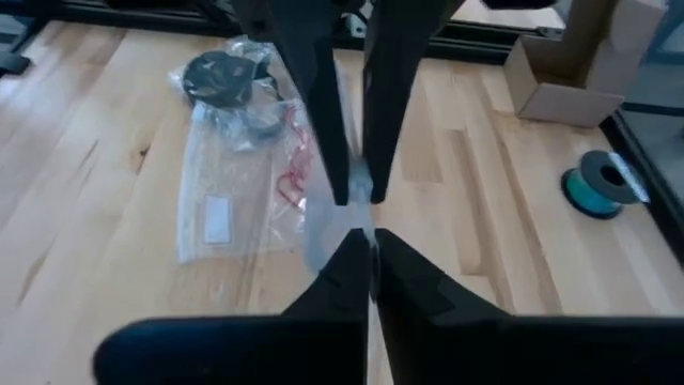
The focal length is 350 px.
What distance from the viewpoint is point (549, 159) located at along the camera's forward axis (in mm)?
403

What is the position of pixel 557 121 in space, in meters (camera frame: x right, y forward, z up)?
(0.274, 0.437, 0.088)

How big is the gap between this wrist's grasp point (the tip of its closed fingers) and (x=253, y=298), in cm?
20.1

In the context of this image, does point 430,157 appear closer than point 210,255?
No

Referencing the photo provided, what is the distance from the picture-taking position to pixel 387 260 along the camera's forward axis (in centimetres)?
8.5

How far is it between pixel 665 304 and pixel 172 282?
0.436m

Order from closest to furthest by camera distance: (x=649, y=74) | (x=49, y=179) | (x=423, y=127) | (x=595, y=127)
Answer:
1. (x=49, y=179)
2. (x=423, y=127)
3. (x=595, y=127)
4. (x=649, y=74)

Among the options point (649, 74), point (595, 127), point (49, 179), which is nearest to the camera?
point (49, 179)

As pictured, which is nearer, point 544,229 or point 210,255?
point 210,255

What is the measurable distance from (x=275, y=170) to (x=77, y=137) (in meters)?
0.205

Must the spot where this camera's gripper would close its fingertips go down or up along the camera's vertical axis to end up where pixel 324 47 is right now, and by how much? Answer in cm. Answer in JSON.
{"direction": "up", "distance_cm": 6.1}

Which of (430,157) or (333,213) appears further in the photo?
(430,157)

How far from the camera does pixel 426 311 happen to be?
0.062m

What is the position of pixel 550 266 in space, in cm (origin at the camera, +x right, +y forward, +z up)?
(19.8, 32.5, -7.1)

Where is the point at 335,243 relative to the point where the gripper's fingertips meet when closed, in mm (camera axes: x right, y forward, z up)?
(-16, 206, -29)

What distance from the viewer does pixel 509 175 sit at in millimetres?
383

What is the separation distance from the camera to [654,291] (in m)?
0.322

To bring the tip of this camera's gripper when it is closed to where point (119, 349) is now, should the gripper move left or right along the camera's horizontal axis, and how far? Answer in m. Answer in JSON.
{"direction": "left", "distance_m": 0.033}

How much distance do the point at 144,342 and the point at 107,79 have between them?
465 mm

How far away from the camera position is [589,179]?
350mm

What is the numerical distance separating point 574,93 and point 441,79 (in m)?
0.155

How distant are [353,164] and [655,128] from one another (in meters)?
2.124

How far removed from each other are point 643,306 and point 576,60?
0.315 meters

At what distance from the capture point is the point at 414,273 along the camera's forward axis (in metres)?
0.076

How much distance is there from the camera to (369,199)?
0.380 ft

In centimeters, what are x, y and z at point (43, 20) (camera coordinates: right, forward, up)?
(-38.3, 44.3, 21.9)

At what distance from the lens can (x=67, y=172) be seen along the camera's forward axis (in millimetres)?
327
